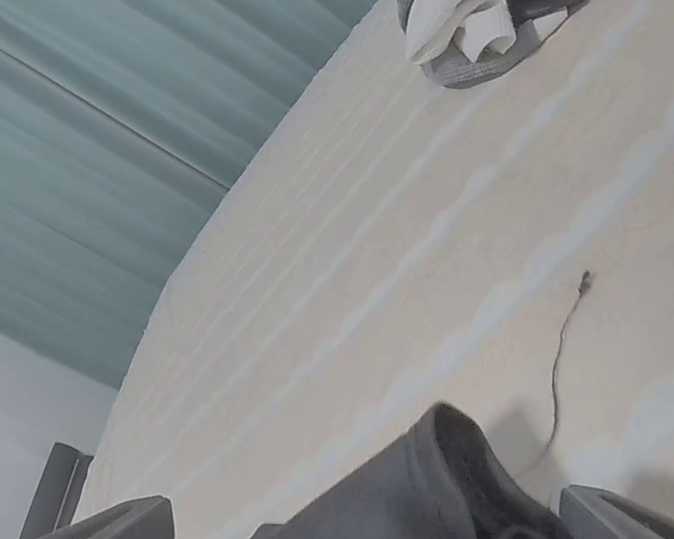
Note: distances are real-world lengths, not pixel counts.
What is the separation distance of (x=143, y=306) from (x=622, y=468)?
2.260 meters

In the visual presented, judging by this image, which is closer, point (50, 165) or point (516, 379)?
point (516, 379)

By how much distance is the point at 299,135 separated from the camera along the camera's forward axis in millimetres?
814

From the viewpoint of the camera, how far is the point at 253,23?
1352mm

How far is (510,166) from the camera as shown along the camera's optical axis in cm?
21.0

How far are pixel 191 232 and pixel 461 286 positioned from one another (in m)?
1.795

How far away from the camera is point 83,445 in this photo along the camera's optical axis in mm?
2102

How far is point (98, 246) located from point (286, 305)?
1.841 meters

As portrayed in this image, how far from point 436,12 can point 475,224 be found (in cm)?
15.6

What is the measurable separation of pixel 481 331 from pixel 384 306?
79 mm

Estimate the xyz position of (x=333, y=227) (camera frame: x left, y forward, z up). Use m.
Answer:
(0.003, 0.376, 0.037)

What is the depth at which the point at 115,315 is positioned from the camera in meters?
2.111

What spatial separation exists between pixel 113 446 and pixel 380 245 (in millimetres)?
840

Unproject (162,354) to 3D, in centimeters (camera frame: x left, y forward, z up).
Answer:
(35.8, 82.6, -17.1)

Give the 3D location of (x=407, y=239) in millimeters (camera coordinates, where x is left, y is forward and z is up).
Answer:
(-44, 261, 19)

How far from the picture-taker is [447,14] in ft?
0.835

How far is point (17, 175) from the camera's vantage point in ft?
5.317

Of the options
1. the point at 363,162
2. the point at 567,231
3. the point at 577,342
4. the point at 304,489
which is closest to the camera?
the point at 577,342

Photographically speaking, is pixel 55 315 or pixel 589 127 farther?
pixel 55 315

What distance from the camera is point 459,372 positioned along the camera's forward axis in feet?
0.559

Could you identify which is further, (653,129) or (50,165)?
(50,165)

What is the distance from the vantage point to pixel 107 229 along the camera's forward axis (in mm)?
1811

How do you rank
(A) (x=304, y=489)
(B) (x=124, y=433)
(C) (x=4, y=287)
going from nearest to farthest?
1. (A) (x=304, y=489)
2. (B) (x=124, y=433)
3. (C) (x=4, y=287)
